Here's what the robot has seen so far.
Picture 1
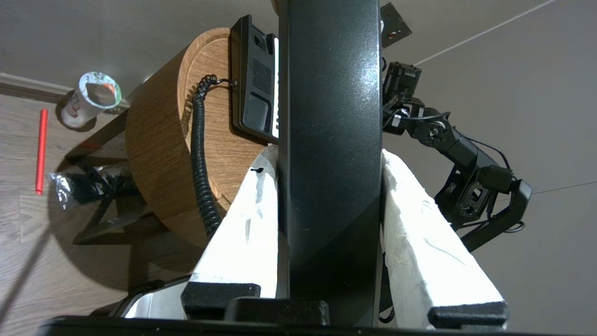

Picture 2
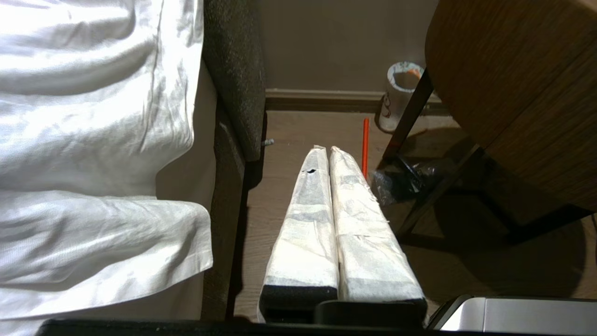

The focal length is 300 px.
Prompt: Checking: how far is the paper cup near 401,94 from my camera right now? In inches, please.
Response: 28.7 inches

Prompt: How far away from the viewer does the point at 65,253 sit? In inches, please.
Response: 6.4 inches

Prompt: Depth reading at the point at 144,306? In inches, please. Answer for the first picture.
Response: 24.2 inches

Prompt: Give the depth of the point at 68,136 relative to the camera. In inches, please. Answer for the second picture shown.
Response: 6.5 inches

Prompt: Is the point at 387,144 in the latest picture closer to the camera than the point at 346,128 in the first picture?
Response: no

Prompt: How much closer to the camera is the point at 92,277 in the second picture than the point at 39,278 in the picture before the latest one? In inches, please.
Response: 19.9 inches

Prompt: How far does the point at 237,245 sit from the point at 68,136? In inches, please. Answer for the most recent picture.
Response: 23.4 inches

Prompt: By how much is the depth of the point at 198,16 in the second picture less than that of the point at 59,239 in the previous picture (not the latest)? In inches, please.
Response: 18.5 inches

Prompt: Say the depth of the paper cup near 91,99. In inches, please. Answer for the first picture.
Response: 29.2 inches

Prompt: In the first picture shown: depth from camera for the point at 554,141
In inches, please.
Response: 31.8 inches

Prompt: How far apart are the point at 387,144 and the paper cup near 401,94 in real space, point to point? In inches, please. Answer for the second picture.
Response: 7.1 inches

